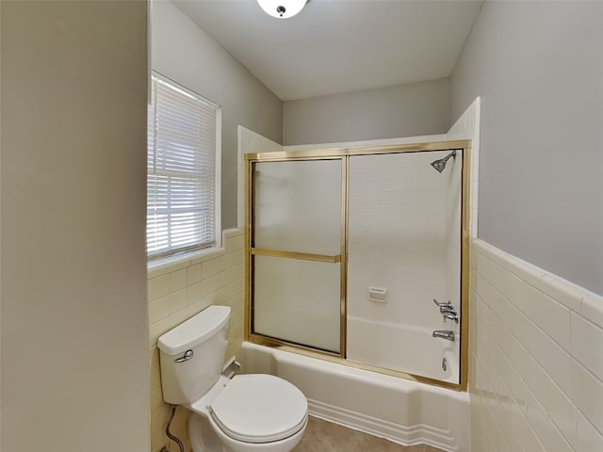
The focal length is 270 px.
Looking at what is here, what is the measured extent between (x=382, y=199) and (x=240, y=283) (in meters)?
1.44

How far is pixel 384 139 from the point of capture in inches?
93.5

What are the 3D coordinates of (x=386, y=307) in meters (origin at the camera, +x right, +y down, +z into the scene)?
(0.79, 0.76, 2.46)

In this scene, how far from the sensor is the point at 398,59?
1.94 meters

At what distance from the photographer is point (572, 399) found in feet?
2.12

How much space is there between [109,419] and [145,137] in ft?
1.30

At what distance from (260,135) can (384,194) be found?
4.01 feet

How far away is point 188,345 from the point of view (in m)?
1.33

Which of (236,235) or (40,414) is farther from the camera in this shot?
(236,235)

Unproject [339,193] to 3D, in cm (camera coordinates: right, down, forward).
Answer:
(27, -23, 190)

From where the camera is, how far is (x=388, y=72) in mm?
2107

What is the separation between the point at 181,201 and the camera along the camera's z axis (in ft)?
5.16

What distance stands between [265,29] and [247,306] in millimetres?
1899

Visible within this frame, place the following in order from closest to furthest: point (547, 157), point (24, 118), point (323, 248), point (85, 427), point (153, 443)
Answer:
point (24, 118), point (85, 427), point (547, 157), point (153, 443), point (323, 248)

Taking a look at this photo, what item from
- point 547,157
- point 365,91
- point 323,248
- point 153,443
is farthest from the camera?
point 365,91

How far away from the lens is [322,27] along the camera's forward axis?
5.25 ft

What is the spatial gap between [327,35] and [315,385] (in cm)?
227

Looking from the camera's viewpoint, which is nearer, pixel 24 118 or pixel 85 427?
pixel 24 118

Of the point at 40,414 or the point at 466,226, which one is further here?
the point at 466,226

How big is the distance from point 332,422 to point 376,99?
255 centimetres

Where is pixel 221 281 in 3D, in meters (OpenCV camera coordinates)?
(-0.54, 0.38, 1.82)

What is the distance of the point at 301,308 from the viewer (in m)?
2.07

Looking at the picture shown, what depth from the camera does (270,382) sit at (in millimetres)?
1525
